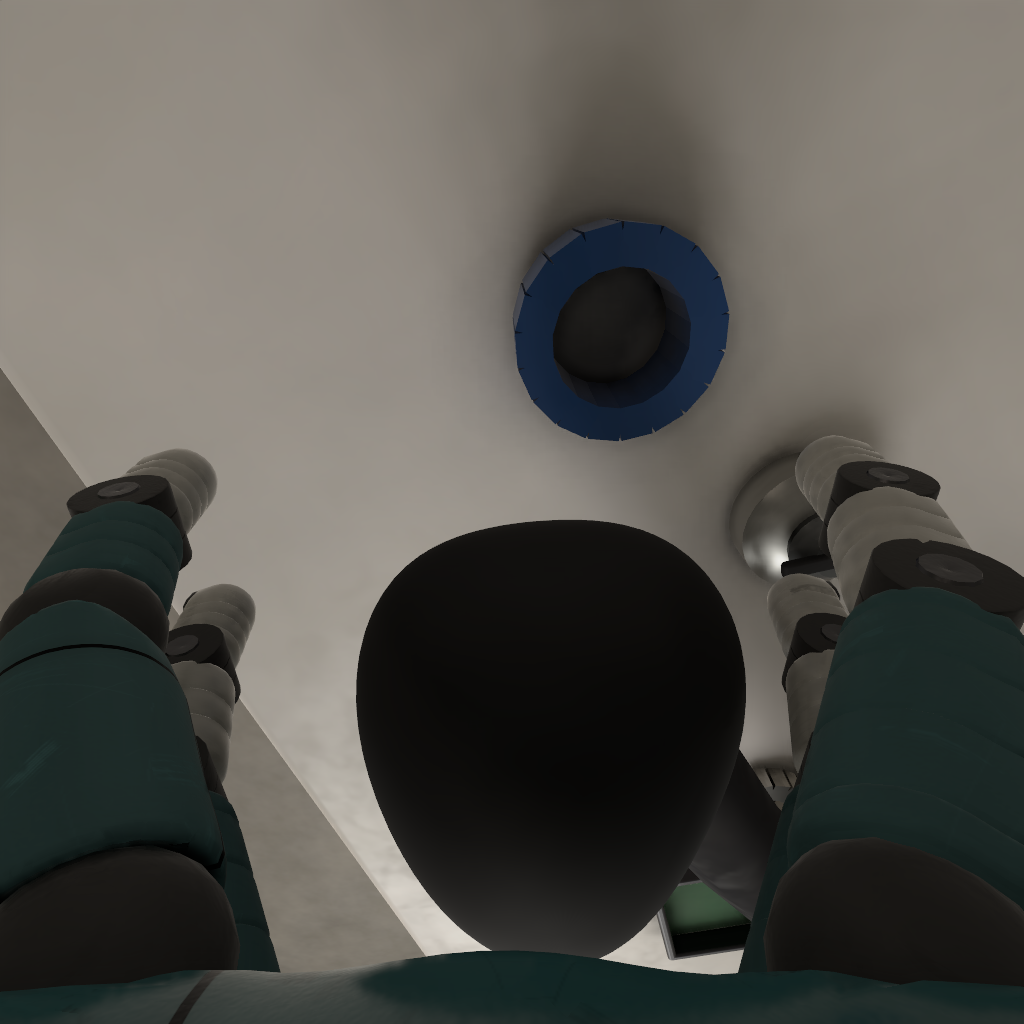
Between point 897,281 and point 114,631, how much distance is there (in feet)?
0.960

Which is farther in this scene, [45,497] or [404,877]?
[45,497]

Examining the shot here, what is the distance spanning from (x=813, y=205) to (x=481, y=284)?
0.136 m

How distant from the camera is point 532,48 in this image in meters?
0.195

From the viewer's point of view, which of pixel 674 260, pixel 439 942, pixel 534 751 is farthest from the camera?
pixel 439 942

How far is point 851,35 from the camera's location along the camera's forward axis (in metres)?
0.195

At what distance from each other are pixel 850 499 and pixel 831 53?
0.643ft

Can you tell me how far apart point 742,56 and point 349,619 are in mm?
308

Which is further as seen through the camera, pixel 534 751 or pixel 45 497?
pixel 45 497

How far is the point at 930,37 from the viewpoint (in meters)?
0.196

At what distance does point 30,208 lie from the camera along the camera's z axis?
215mm

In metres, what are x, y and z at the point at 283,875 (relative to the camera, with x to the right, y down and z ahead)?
(-0.755, 1.201, 1.835)

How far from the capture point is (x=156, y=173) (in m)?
0.210

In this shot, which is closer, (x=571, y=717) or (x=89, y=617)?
(x=89, y=617)

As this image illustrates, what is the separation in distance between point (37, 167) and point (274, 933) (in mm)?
2550

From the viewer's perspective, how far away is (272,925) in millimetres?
1989

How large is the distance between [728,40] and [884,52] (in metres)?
0.057

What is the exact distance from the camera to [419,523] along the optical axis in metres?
0.288

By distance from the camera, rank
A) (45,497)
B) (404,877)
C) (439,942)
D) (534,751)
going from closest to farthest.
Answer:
1. (534,751)
2. (404,877)
3. (439,942)
4. (45,497)

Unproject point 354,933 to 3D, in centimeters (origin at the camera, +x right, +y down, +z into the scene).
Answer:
(-57.6, 154.2, 203.1)

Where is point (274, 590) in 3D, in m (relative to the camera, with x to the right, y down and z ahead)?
(-0.131, 0.043, 0.306)

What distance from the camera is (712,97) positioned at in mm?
203

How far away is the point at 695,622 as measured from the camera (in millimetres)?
115
